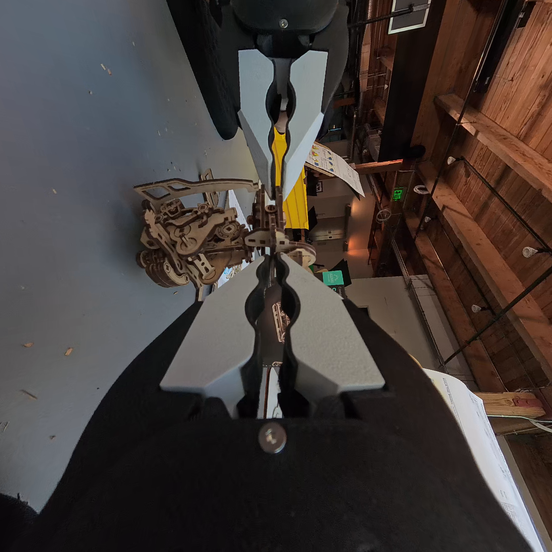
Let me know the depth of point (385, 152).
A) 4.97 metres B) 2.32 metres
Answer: A) 4.97 metres
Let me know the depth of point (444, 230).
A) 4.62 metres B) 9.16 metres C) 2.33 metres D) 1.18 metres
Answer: A) 4.62 metres
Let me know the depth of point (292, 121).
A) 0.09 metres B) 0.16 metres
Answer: B) 0.16 metres
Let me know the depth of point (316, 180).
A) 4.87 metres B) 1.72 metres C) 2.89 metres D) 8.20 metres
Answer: A) 4.87 metres
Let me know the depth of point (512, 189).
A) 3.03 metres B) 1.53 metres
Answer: A) 3.03 metres
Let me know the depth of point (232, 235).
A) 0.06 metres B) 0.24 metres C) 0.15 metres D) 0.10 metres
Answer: C) 0.15 metres
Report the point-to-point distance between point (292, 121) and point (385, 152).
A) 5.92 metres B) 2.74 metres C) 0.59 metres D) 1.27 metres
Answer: A) 5.92 metres
